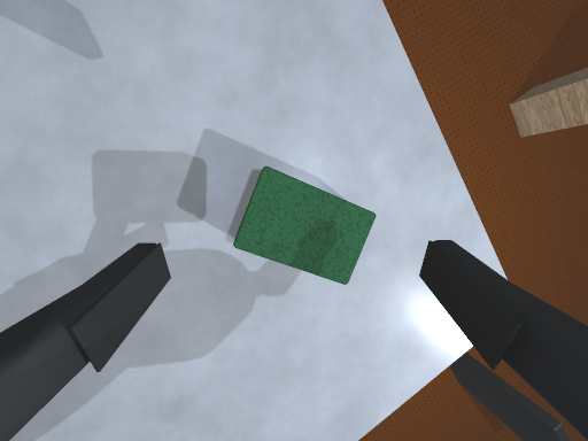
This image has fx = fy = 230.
farther from camera: the surface at x=531, y=1 than the surface at x=55, y=100? True or false? -> true
What distance separates the sponge at x=303, y=226 from the camera, in inches? -> 6.3 in
Depth estimate for the surface at x=234, y=121, please. In inches, please. -> 6.7 in
distance from camera to the surface at x=123, y=190, in inches? -> 6.3 in
At what distance from the camera does the surface at x=329, y=123 appear, in inches? -> 7.2 in
